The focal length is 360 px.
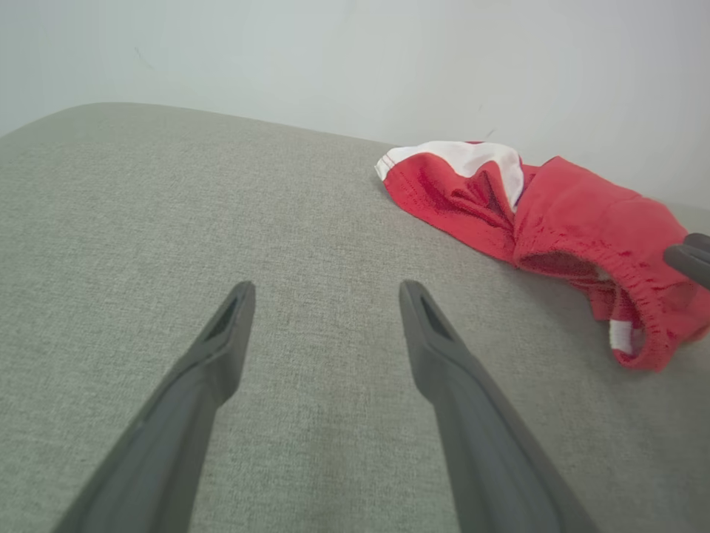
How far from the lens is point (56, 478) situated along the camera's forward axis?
12.4 centimetres

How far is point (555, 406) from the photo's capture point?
7.59 inches

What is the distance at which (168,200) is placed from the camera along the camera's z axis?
0.821 ft

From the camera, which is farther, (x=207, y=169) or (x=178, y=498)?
(x=207, y=169)

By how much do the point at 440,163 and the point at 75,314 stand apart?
0.264 m

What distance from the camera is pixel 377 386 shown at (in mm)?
179

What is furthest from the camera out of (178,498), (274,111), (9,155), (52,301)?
(274,111)

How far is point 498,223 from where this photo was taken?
11.43 inches

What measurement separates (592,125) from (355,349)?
653 mm

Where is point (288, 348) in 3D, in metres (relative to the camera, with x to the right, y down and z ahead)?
(-0.034, 0.043, 0.183)

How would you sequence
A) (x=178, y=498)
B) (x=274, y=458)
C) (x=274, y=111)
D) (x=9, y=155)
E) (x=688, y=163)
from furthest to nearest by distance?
(x=688, y=163), (x=274, y=111), (x=9, y=155), (x=274, y=458), (x=178, y=498)

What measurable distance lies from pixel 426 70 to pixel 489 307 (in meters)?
0.474

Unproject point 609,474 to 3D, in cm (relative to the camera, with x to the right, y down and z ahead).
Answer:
(12.3, 10.0, 17.5)

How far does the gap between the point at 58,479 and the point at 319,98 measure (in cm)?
58.9

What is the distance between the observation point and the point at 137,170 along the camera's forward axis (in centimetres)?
27.5

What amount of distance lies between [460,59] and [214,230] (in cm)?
50.9

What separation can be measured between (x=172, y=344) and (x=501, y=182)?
256mm

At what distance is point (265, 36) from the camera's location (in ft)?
1.759

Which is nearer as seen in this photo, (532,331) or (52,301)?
(52,301)

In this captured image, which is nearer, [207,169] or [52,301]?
[52,301]

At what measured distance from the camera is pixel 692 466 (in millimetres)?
186

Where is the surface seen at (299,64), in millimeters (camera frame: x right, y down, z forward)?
(-87, -313, 559)

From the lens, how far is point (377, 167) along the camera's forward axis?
1.035ft
